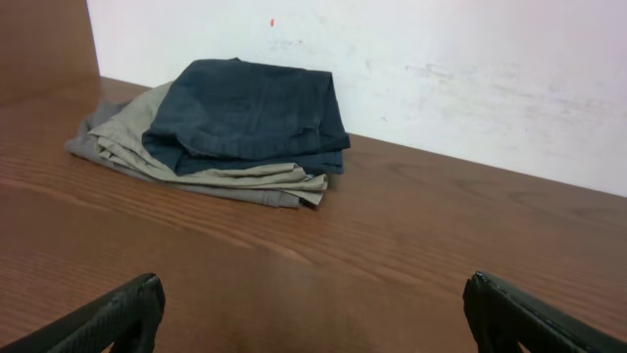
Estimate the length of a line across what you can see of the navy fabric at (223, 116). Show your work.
Real span: about 24.4 cm
Edge pixels: (156, 117), (339, 115)
Span in pixels = sqrt((339 - 156)^2 + (117 - 115)^2) = 183 px
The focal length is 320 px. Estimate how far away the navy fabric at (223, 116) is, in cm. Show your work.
Distance = focal length * real span / span in pixels = 320 * 24.4 / 183 = 42.7 cm
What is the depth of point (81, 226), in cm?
30.9
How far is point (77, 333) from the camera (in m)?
0.062
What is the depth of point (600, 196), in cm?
56.0
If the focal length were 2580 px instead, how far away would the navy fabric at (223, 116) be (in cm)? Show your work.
Distance = focal length * real span / span in pixels = 2580 * 24.4 / 183 = 344.0 cm
